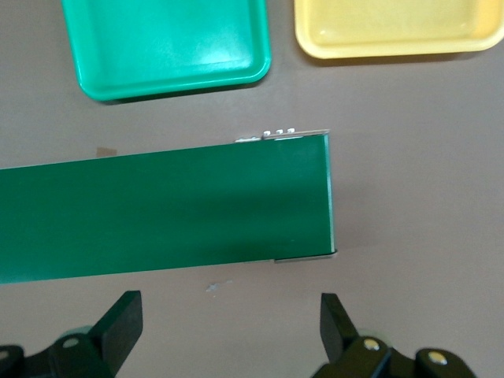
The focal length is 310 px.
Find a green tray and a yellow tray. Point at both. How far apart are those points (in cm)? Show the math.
Green tray: pixel (135, 49), depth ≈ 40.8 cm
Yellow tray: pixel (333, 27), depth ≈ 39.9 cm
Gap in the image plane ≈ 26.5 cm
Depth gap = 40.8 − 39.9 = 0.9 cm
Straight-line distance = √(gap in the image plane² + depth gap²) = √(26.5² + 0.9²) = 26.5 cm
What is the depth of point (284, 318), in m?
0.479
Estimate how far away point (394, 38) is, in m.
0.401
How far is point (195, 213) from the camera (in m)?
0.375
